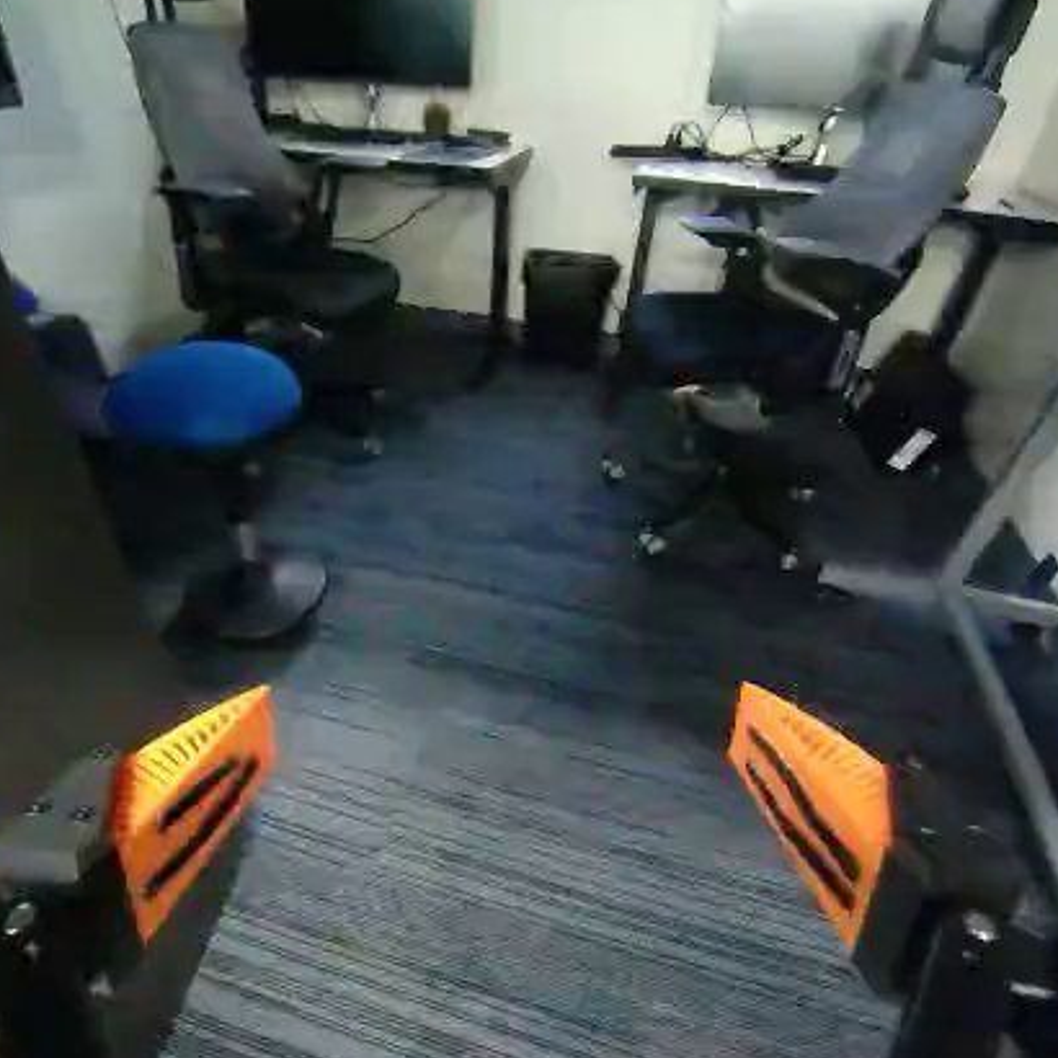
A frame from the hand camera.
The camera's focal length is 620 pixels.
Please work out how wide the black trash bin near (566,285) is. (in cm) 30.8cm.
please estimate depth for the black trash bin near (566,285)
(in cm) 238.6cm.
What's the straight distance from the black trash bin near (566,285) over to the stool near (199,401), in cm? 175.9cm.
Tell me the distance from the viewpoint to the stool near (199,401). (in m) 1.034m.
